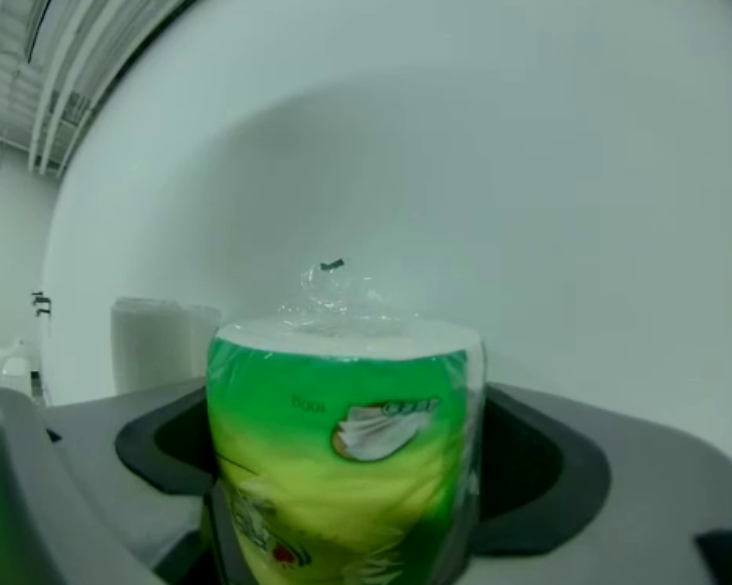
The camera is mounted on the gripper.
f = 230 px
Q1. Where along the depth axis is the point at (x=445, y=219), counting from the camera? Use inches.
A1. 4.6 in

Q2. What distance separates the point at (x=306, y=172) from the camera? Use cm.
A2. 14.2 cm

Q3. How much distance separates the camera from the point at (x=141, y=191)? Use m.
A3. 0.220 m

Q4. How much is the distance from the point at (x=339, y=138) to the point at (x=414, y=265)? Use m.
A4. 0.099 m

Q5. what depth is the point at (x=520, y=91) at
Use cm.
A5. 9.9 cm

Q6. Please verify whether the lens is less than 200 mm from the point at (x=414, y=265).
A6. yes

